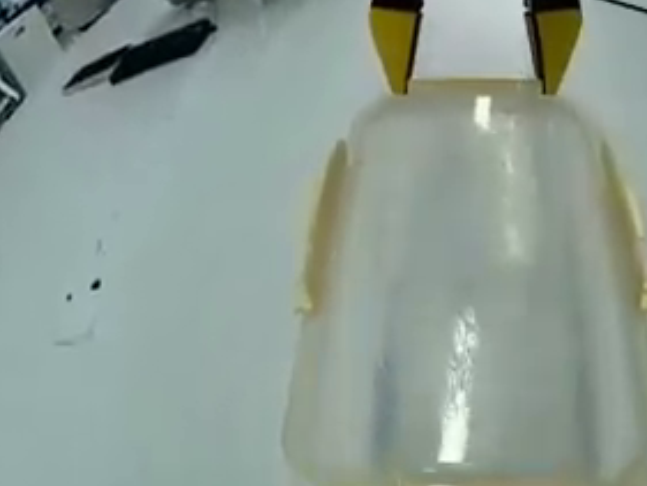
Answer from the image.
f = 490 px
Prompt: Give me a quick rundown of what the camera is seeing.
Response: A clear plastic container with yellowish side clips sits on a white surface, taking up much of the right side. Yellow and black gripper fingers reach in from the top edge next to it. A long dark object and some blurry clutter are at the upper left, and there are small dark marks on the surface at left.

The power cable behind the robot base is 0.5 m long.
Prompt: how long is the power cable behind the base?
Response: The power cable is 0.5 m long.

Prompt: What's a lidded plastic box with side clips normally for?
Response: Storing things, often food

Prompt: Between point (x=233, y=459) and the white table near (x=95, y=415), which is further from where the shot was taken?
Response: white table near (x=95, y=415)

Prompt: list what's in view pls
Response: A clear plastic container, yellow and black gripper fingers, a long dark object, some blurry clutter and a white surface with small dark marks.

